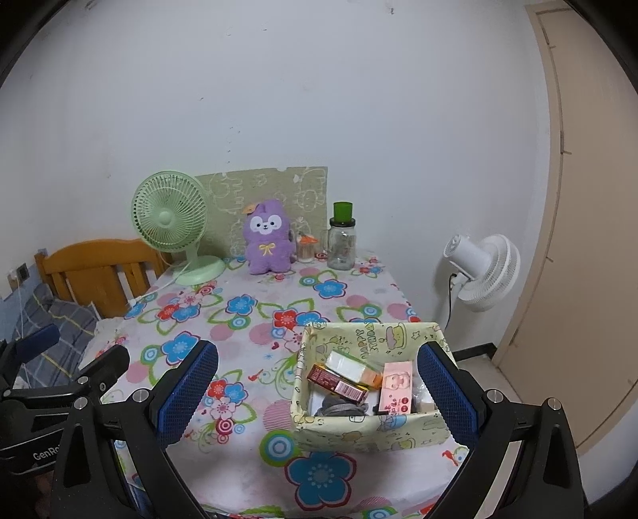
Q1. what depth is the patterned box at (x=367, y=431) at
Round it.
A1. 0.20 metres.

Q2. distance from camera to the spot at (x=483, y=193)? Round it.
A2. 0.76 metres.

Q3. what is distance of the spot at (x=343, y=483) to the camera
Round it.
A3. 0.21 metres.

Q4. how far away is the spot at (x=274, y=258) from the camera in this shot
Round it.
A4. 0.67 metres.

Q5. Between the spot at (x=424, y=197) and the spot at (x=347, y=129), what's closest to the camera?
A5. The spot at (x=347, y=129).

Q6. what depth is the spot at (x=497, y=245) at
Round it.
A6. 0.66 metres.

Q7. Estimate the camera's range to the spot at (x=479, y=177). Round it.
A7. 0.73 metres.

